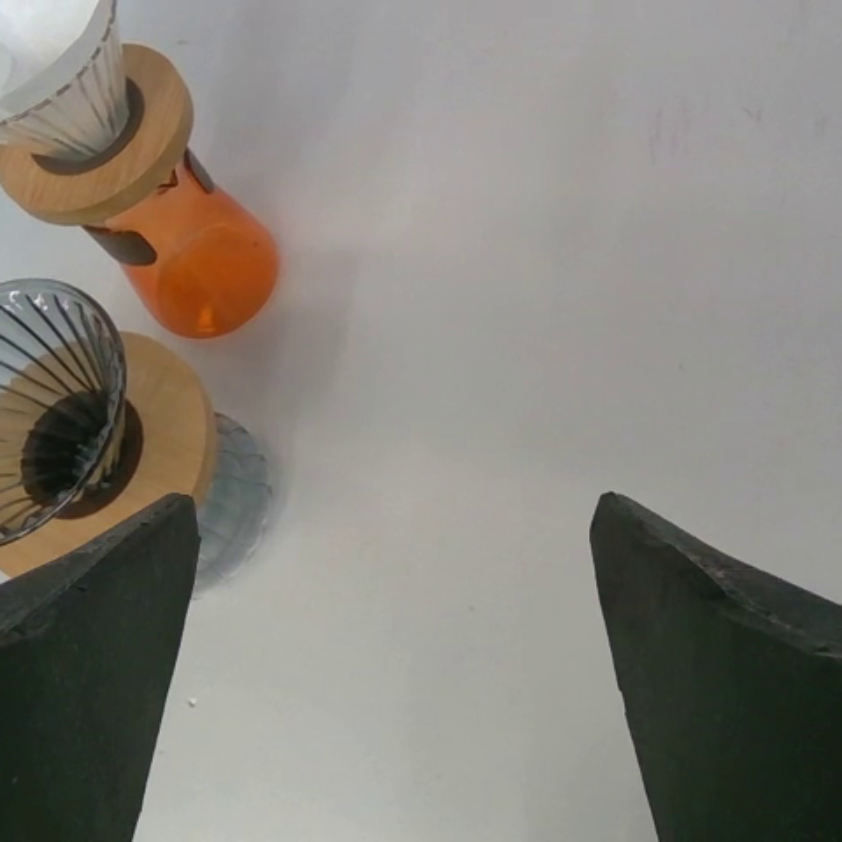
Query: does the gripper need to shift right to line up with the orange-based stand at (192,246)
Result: No
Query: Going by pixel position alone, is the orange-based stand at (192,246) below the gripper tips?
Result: No
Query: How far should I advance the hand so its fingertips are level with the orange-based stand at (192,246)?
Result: 9.8in
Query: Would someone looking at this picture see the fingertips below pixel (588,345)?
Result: Yes
